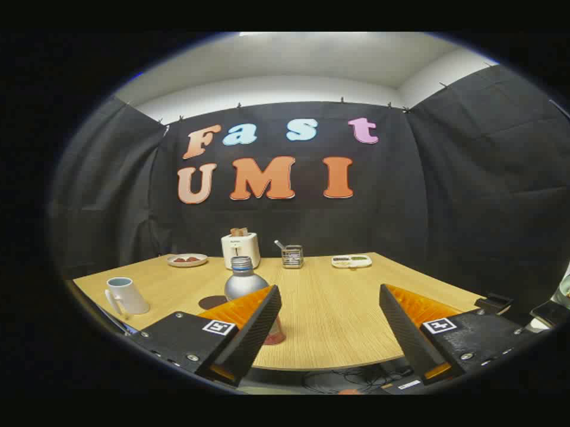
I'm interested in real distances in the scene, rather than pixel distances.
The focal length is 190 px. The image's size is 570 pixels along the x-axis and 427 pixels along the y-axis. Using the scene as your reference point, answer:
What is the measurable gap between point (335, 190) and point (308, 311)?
0.819 m

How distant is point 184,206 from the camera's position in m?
1.143

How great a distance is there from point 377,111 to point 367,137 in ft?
1.061

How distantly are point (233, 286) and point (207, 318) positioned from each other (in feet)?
0.599

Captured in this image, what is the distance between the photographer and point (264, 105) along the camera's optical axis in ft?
3.822

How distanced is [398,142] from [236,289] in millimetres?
1362

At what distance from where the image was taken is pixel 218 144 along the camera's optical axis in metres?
1.156

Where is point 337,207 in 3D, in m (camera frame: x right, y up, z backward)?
(0.296, 0.041, -1.058)

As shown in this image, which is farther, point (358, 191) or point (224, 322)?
point (358, 191)

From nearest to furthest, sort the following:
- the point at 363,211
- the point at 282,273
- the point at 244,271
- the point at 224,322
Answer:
the point at 224,322 → the point at 244,271 → the point at 282,273 → the point at 363,211

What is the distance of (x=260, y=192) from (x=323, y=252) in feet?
1.741

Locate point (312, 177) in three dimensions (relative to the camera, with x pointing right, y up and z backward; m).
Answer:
(0.151, 0.239, -1.083)

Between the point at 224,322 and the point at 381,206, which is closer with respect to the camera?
the point at 224,322

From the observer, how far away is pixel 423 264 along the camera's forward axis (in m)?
0.936

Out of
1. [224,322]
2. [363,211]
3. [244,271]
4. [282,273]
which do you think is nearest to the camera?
[224,322]

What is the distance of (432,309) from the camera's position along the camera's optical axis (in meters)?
0.072

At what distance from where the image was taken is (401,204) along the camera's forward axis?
1001mm

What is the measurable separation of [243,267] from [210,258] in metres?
0.956

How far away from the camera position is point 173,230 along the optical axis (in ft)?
3.722

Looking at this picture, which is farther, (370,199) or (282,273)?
(370,199)

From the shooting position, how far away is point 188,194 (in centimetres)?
114.4

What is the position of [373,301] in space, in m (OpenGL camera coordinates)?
(0.228, -0.279, -0.426)

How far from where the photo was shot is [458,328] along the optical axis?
0.133 feet
